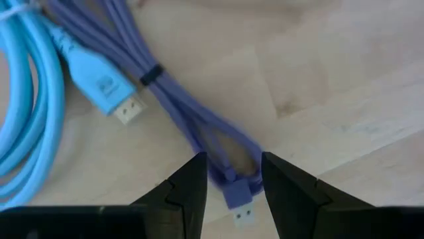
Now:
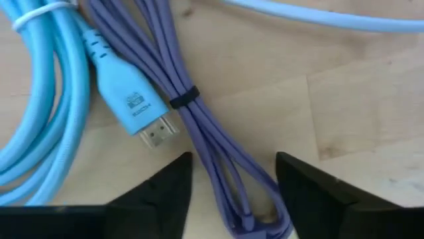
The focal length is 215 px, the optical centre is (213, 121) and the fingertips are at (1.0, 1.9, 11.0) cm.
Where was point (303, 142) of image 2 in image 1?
[261, 104]
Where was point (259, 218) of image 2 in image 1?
[240, 173]
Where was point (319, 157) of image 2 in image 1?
[278, 116]
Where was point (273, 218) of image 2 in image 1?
[253, 170]
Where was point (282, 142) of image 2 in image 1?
[246, 106]
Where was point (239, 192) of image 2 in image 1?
[217, 151]
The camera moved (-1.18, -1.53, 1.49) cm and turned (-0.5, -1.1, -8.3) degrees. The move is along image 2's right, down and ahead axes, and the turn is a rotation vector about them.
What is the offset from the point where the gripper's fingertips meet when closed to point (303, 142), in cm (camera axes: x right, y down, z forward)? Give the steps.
In image 1: (261, 104)
Lens distortion: small
Corrected for the turn = (261, 104) rotated by (0.5, 1.1, 8.3) degrees = (267, 109)
Disparity in x = 267 − 303 = -36 px
Pixels from centre = 267 − 213 = 54 px
Depth = (focal length × move right − pixels from centre × move ahead) / disparity = (215 × (-1.18) − 54 × 1.49) / (-36) = (-253.7 − 80.46) / (-36) = -334.16 / (-36) = 9.3 cm
Right of the camera = (x − centre x) × depth / focal length = (303 − 213) × 9.3 / 215 = 3.9 cm
Down from the camera = (y − centre y) × depth / focal length = (142 − 121) × 9.3 / 215 = 0.9 cm
Offset = (right, down, depth) − fingertips = (3.9, 0.9, 9.3) − (1.0, 1.9, 11.0) = (2.9, -1.0, -1.7) cm
Between the fingers? maybe
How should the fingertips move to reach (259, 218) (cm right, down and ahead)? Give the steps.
In image 1: (240, 173)
Lens distortion: small
Corrected for the turn = (240, 173) rotated by (0.5, 1.1, 8.3) degrees = (236, 175)
Disparity in y = 175 − 218 = -43 px
Pixels from centre = 175 − 121 = 54 px
Depth = (focal length × move down − pixels from centre × move ahead) / disparity = (215 × (-1.53) − 54 × 1.49) / (-43) = (-328.95 − 80.46) / (-43) = -409.41 / (-43) = 9.5 cm
Right of the camera = (x − centre x) × depth / focal length = (259 − 213) × 9.5 / 215 = 2.0 cm
Down from the camera = (y − centre y) × depth / focal length = (218 − 121) × 9.5 / 215 = 4.3 cm
Offset = (right, down, depth) − fingertips = (2.0, 4.3, 9.5) − (1.0, 1.9, 11.0) = (1.0, 2.4, -1.5) cm
Between the fingers? maybe
